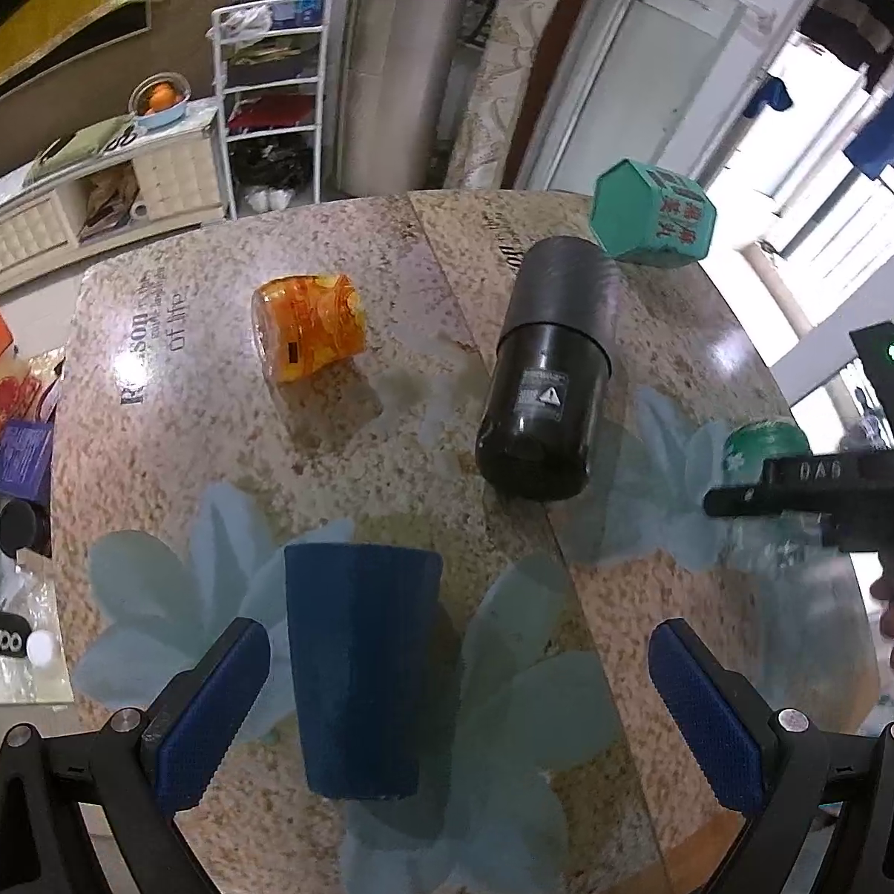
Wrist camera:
1. Tap the dark blue ribbed cup on its left side, camera view. Does the dark blue ribbed cup end up closer or farther, relative to the black cylinder at (x=550, y=378)?
closer
2. For someone opposite the camera, to bring the orange jar closer to the black cylinder at (x=550, y=378), should I say move it to your left or right?
left
3. In top-left-origin pixel coordinates, is the y of the orange jar minus the y of the dark blue ribbed cup positive or negative?
negative
4. Which vertical line of a 3x3 composition grid lies farther from the orange jar: left or right?
right
